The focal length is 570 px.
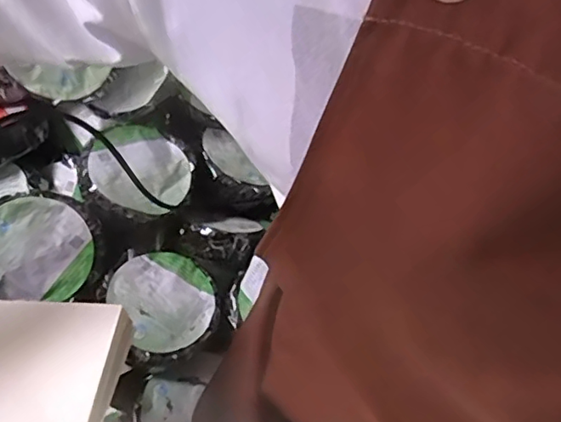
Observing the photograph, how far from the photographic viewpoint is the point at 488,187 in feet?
0.567

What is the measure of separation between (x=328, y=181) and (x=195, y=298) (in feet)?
2.107

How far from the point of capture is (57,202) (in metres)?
0.805

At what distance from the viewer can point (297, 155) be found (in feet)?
0.781

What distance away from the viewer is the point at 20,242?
784 millimetres

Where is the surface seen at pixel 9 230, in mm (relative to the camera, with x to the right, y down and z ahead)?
(-373, 28, 782)

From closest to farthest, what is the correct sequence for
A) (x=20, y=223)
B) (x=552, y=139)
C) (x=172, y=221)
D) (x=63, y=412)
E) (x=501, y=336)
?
(x=552, y=139)
(x=501, y=336)
(x=63, y=412)
(x=20, y=223)
(x=172, y=221)

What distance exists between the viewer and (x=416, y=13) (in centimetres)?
17.6

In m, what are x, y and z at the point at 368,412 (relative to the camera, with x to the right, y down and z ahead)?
(0.049, 0.112, 0.316)

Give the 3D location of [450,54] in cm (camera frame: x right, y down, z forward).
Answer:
(5.2, -4.7, 17.3)

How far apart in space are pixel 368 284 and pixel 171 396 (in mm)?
646

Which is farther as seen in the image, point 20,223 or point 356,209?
point 20,223

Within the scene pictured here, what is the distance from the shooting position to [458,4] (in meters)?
0.167

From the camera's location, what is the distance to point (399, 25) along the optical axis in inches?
7.11

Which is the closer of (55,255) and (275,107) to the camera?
(275,107)

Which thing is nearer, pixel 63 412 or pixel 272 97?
pixel 272 97

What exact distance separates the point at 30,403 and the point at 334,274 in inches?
11.35

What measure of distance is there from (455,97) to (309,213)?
3.66 inches

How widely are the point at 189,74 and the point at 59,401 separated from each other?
27.4cm

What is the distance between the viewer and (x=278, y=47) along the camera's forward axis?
0.713 ft

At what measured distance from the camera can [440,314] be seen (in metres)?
0.223

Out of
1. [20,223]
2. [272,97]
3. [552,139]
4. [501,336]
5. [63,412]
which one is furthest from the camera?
[20,223]

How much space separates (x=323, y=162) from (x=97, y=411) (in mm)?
289
